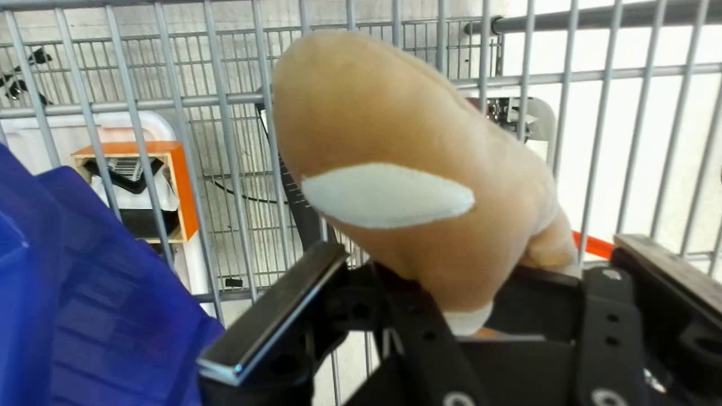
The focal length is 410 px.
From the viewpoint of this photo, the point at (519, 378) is 3 in away.
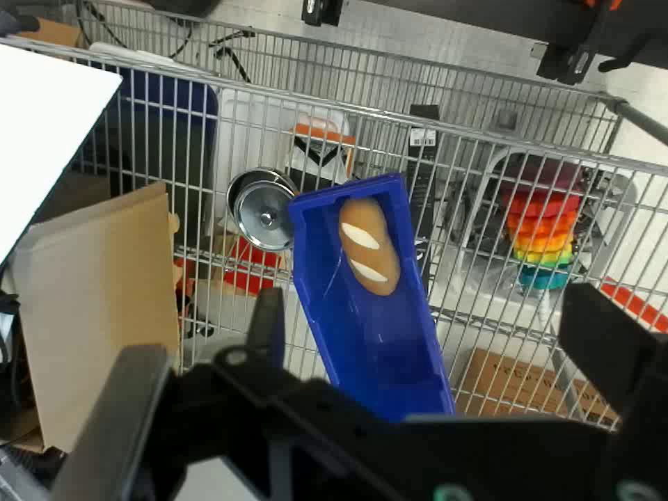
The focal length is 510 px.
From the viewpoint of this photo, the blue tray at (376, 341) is 28 in away.
